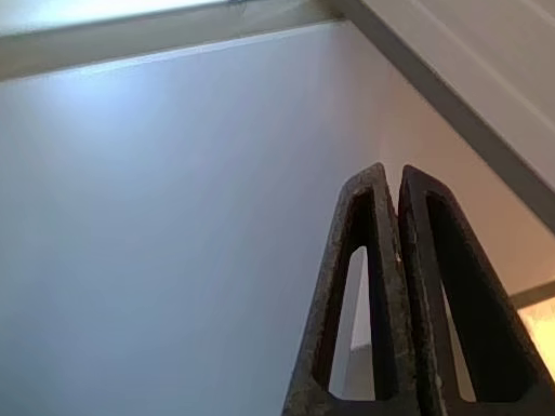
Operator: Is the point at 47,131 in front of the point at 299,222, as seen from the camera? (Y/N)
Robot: Y
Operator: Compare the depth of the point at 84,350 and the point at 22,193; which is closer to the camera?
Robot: point at 22,193
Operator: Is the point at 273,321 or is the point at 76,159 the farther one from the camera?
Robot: point at 273,321
